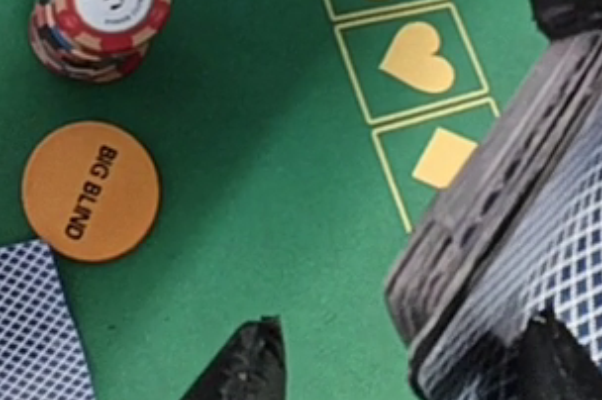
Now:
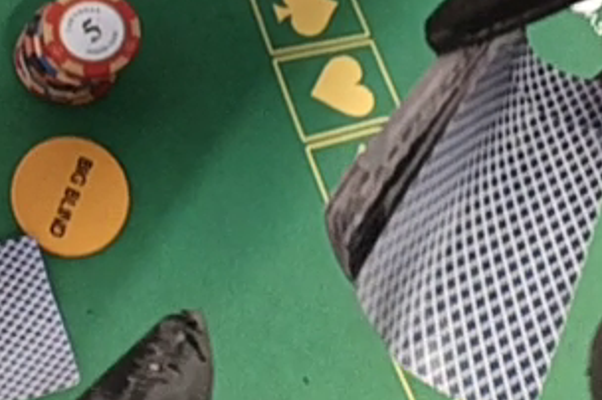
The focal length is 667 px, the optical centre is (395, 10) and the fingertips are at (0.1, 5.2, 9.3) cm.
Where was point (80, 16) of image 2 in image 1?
out of view
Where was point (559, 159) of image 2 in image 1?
out of view
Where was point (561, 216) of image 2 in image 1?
out of view
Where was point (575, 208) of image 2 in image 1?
out of view
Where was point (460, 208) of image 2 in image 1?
[583, 237]
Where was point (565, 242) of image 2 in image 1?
out of view
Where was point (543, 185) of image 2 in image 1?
out of view
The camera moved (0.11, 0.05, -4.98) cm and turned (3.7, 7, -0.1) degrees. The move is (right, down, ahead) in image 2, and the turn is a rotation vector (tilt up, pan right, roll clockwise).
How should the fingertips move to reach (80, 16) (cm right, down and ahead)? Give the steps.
In image 1: out of view, so can't triangulate
Depth ≈ 24.7 cm
Right of the camera ≈ -12.6 cm
Down from the camera ≈ 0.3 cm
Offset = (right, down, depth) - fingertips = (-12.6, 0.3, 24.7) - (0.1, 5.2, 9.3) = (-12.7, -4.9, 15.4) cm
Between the fingers? no
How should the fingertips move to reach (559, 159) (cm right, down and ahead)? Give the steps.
In image 1: out of view, so can't triangulate
Depth ≈ 16.3 cm
Right of the camera ≈ 4.2 cm
Down from the camera ≈ 3.8 cm
Offset = (right, down, depth) - fingertips = (4.2, 3.8, 16.3) - (0.1, 5.2, 9.3) = (4.1, -1.4, 7.0) cm
Between the fingers? no
